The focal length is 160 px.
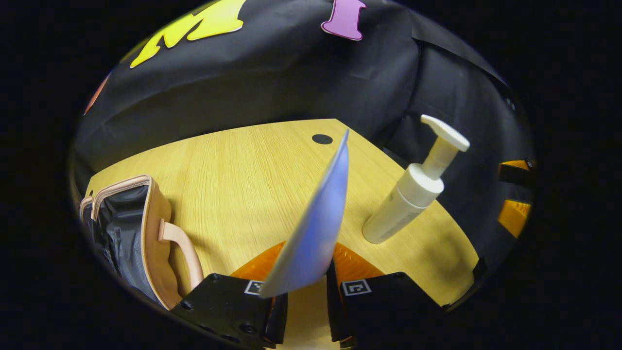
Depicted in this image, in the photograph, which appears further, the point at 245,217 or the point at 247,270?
the point at 245,217

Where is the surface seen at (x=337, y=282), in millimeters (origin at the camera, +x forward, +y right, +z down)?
(73, 17, 75)

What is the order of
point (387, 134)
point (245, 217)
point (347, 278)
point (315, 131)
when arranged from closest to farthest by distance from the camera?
1. point (347, 278)
2. point (245, 217)
3. point (315, 131)
4. point (387, 134)

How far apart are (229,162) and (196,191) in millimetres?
96

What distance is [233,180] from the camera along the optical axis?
0.797 ft

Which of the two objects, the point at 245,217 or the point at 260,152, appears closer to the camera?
the point at 245,217

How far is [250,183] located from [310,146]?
6.77 inches

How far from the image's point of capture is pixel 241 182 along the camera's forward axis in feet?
0.796

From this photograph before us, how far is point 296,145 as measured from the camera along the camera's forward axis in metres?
0.341

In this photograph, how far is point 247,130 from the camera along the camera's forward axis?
0.372 m

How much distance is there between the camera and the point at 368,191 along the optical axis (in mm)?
271

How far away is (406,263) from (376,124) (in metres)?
0.523

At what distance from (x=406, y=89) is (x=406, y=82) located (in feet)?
0.097

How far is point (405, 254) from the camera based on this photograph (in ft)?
0.598

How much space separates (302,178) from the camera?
27.1cm

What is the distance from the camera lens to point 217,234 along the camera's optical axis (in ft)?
0.559

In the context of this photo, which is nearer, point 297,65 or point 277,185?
point 277,185

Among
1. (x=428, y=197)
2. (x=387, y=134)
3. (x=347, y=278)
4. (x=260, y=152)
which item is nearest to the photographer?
(x=347, y=278)

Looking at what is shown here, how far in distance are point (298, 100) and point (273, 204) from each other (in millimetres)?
343

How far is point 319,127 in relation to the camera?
1.403 ft

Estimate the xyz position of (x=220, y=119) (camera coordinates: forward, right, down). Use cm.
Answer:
(33.3, -23.9, -17.4)

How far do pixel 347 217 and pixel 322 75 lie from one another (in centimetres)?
44.3

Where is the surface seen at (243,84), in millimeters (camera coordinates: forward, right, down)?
(287, -163, -256)
